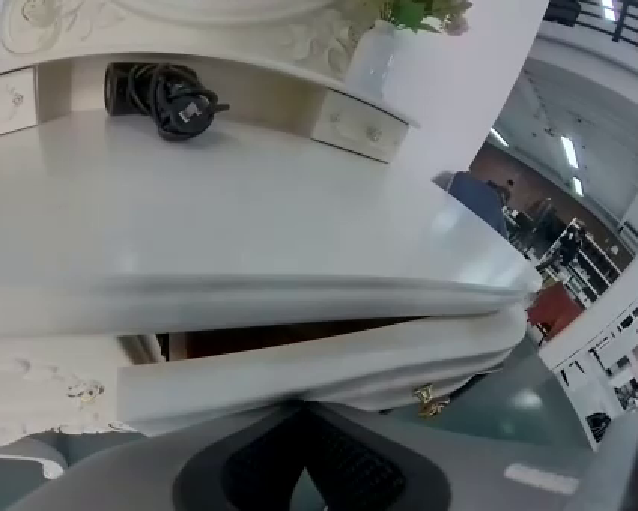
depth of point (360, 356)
0.104 m
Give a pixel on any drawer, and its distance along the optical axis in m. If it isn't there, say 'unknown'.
(313, 365), 0.097 m
